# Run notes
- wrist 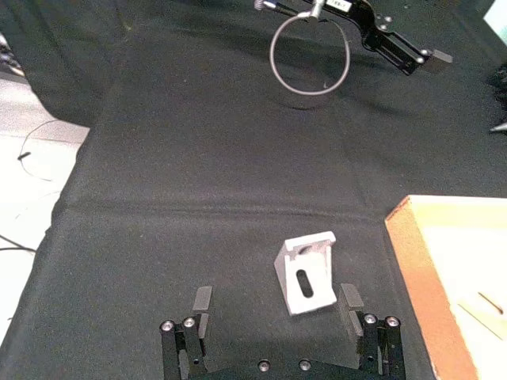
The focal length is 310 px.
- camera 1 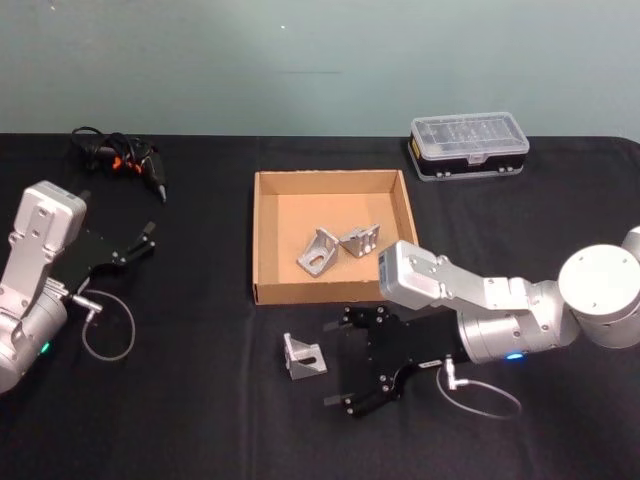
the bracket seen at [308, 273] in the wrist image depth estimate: 0.229 m
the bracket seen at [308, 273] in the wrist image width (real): 0.039 m
